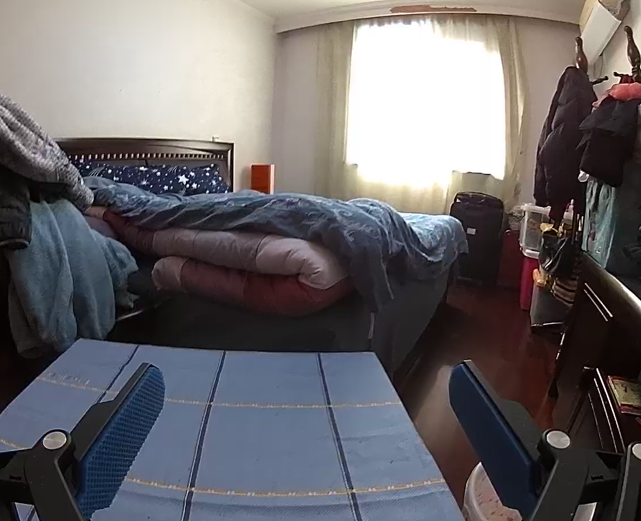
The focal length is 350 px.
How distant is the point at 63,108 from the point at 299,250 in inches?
83.57

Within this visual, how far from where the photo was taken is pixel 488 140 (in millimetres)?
2739

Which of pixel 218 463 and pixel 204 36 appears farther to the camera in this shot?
pixel 204 36

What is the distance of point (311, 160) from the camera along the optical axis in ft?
11.751

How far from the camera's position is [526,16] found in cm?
223.7

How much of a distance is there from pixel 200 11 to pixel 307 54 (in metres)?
1.304

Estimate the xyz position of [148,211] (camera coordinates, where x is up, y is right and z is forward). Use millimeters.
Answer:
(154, -528, 985)

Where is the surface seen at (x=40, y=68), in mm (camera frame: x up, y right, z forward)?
(1228, -1737, 1420)

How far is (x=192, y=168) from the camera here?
2.477 m

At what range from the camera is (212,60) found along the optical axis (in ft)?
9.021

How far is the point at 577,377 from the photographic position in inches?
36.54

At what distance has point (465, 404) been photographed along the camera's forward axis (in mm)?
97

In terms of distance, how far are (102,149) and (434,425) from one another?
2.507m

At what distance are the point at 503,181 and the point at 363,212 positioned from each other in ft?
8.393

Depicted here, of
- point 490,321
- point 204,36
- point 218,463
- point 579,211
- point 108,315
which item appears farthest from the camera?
point 204,36

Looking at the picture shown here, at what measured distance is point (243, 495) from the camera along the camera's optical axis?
0.961ft

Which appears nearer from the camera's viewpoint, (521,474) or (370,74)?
(521,474)
